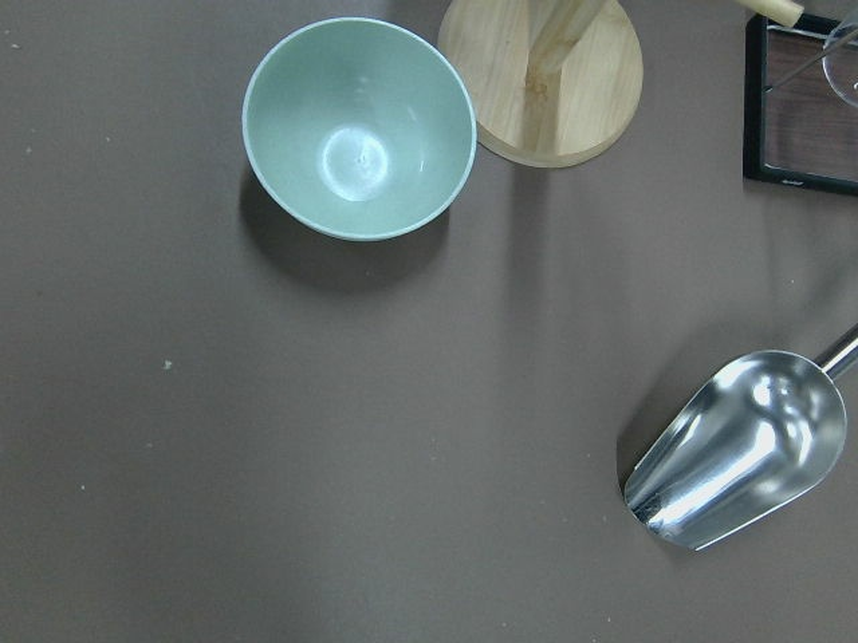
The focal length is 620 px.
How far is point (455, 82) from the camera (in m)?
0.37
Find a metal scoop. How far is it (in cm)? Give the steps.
Position in the image: (758, 436)
Edges: (718, 373), (790, 500)
Span in the image = √((790 - 718)² + (500 - 373)²) = 146 px
Physical span ≈ 9.5 cm
Depth = focal length · physical span / span in the image = 620 · 9.5 / 146 = 40.3 cm
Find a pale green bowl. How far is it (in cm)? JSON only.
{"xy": [358, 123], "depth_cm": 40.4}
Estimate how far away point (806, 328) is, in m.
0.45
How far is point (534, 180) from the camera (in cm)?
43.1
